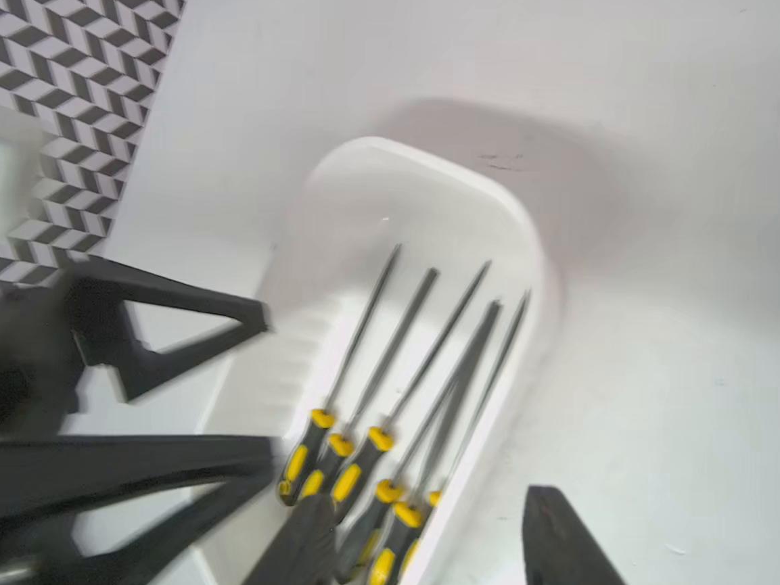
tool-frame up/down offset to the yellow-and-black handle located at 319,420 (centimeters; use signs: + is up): -13.6
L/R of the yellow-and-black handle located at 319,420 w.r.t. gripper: left
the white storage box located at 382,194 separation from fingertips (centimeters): 21.8
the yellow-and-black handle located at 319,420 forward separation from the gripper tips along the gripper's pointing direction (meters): 0.148
